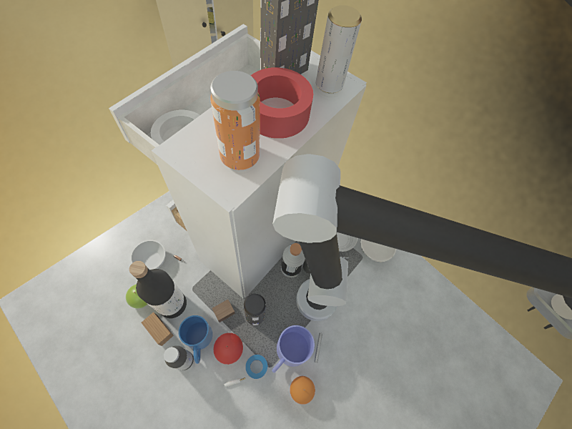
Checking the surface at (134, 365) against the surface at (165, 66), the farther from the camera turns out to be the surface at (165, 66).
The distance between the lens and the jar at (237, 119) is 41.7 cm.
From the viewpoint of this photo, the block at (223, 310) is 88.0 cm away.
